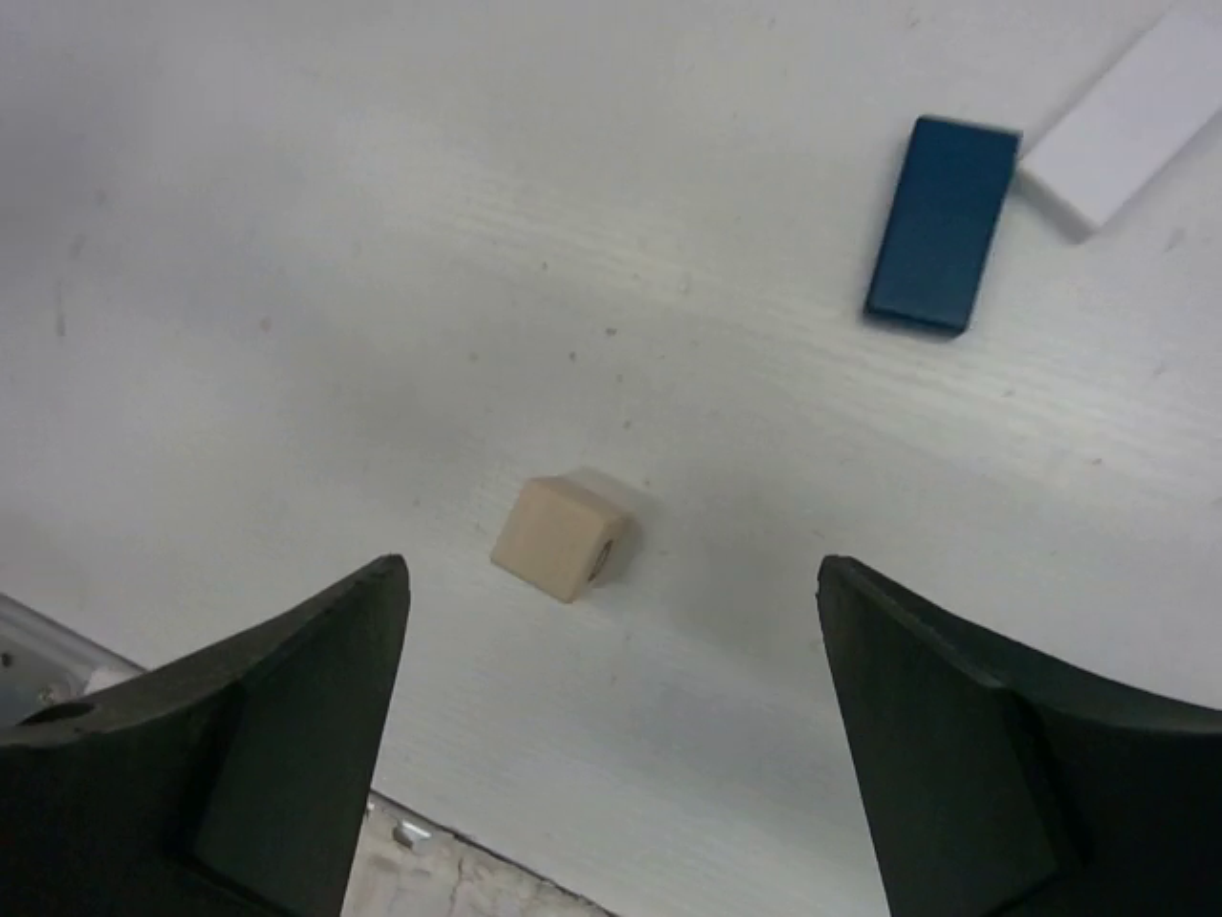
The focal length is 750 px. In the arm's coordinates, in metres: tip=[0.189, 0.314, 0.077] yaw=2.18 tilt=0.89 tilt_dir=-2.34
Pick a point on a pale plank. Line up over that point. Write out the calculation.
Pale plank: at (1127, 115)
Going straight down, the gripper lands at: (691, 522)
Gap right in the picture ≈ 0.125 m
Gap up in the picture ≈ 0.118 m
Picture right, in the arm's axes = (cos(yaw), sin(yaw)) = (cos(2.18), sin(2.18)) = (-0.572, 0.820)
Picture up, in the arm's axes = (-sin(yaw), cos(yaw)) = (-0.820, -0.572)
Move = gap right × picture right + gap up × picture up = 0.125 × (-0.572, 0.820) + 0.118 × (-0.820, -0.572) = (-0.168, 0.035) m
Goal = tip + move = (0.189, 0.314) + (-0.168, 0.035) = (0.021, 0.349) m
Length of the move = √((-0.168)² + 0.035²) = 0.172 m
Lined up before moving (within 0.02 m)? 0.172 ≥ 0.02, so no
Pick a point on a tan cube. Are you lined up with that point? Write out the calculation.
Tan cube: at (564, 537)
Going straight down, the gripper lands at: (691, 522)
Gap right in the picture ≈ -0.034 m
Gap up in the picture ≈ -0.003 m
Picture right, in the arm's axes = (cos(yaw), sin(yaw)) = (cos(2.18), sin(2.18)) = (-0.572, 0.820)
Picture up, in the arm's axes = (-sin(yaw), cos(yaw)) = (-0.820, -0.572)
Move = gap right × picture right + gap up × picture up = -0.034 × (-0.572, 0.820) + (-0.003) × (-0.820, -0.572) = (0.022, -0.026) m
Goal = tip + move = (0.189, 0.314) + (0.022, -0.026) = (0.211, 0.288) m
Length of the move = √(0.022² + (-0.026)²) = 0.034 m
Lined up (within 0.02 m)? 0.034 ≥ 0.02, so no
